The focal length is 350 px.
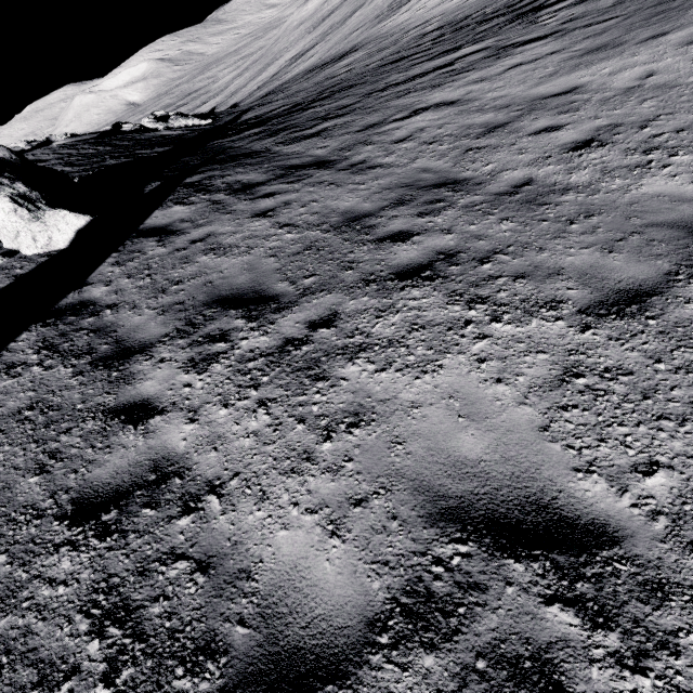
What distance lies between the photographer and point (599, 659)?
74.4 inches

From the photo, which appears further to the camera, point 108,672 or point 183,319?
point 183,319

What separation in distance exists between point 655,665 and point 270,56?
8650 centimetres

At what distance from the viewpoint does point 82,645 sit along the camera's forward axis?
2398 mm

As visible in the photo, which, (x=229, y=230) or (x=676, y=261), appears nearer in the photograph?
(x=676, y=261)

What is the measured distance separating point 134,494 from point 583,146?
26.2 feet

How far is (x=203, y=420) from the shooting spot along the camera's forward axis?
3609mm

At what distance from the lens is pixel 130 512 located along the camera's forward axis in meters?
3.05

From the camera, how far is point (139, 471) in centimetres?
333

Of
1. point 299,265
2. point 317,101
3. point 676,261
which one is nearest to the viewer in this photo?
point 676,261

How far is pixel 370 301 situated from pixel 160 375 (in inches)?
107

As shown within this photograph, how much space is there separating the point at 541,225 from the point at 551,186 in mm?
1257

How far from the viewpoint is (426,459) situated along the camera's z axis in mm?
2816

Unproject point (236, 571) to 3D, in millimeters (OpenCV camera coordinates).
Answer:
(-823, 1683, 2596)

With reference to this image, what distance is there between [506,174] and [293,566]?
21.5ft

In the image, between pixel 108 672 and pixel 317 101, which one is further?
pixel 317 101

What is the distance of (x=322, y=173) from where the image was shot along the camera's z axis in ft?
27.2

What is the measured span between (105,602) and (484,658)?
2647 mm

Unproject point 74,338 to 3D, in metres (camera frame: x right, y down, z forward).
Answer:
(-4.01, -0.12, 5.10)

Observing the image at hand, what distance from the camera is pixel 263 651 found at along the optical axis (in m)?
2.24

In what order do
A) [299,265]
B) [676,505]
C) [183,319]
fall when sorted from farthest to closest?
1. [299,265]
2. [183,319]
3. [676,505]

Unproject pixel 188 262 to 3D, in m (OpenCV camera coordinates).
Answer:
(-2.82, -1.50, 6.21)

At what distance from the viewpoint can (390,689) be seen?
6.57ft
